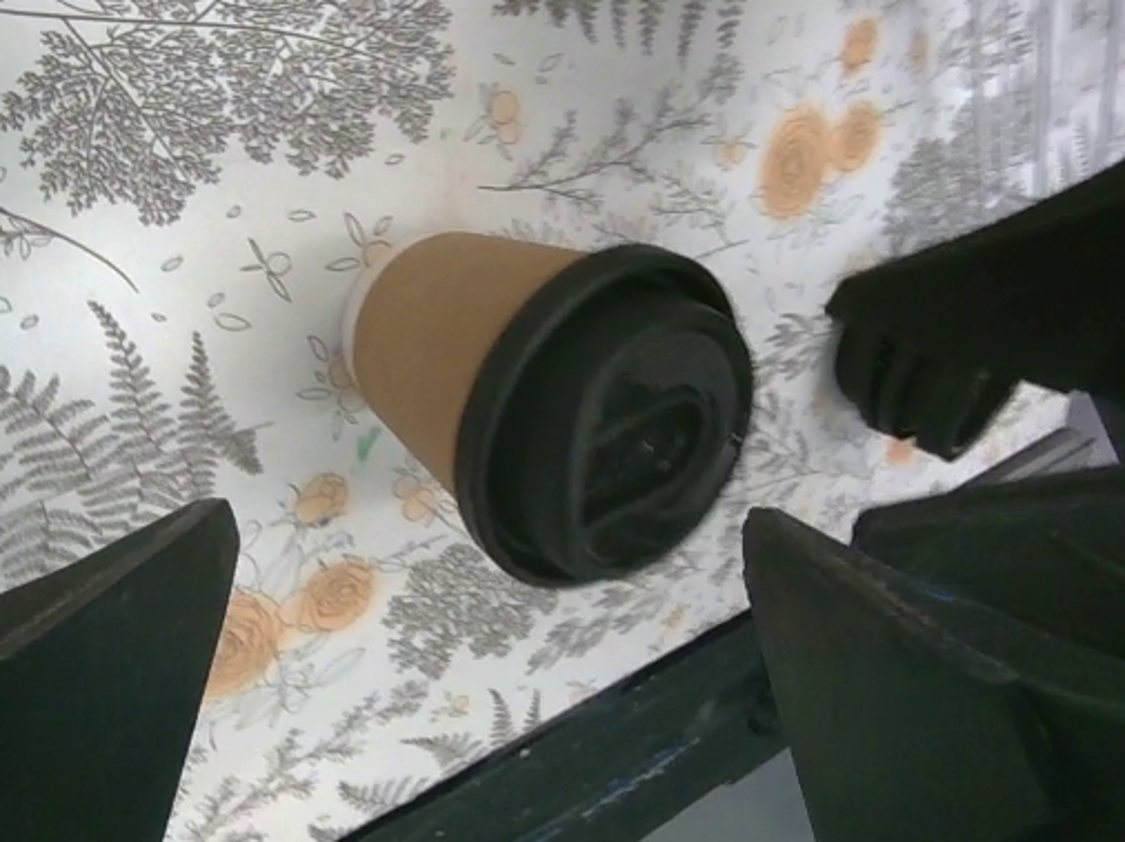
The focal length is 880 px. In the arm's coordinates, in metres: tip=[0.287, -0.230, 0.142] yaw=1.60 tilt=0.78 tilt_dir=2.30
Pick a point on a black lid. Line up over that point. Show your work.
Black lid: at (603, 432)
Spot straight below the gripper: (213, 337)
Gap right in the picture: about 0.045 m
Gap up in the picture: about -0.001 m
Picture right, in the arm's axes = (cos(yaw), sin(yaw)) = (cos(1.60), sin(1.60)) = (-0.029, 1.000)
Picture up, in the arm's axes = (-sin(yaw), cos(yaw)) = (-1.000, -0.029)
Move = gap right * picture right + gap up * picture up = 0.045 * (-0.029, 1.000) + (-0.001) * (-1.000, -0.029) = (0.000, 0.045) m
Target = tip + move = (0.287, -0.230) + (0.000, 0.045) = (0.287, -0.185) m
Distance to move = sqrt(0.000^2 + 0.045^2) = 0.045 m
Lined up before moving (within 0.02 m)? 0.045 >= 0.02, so no
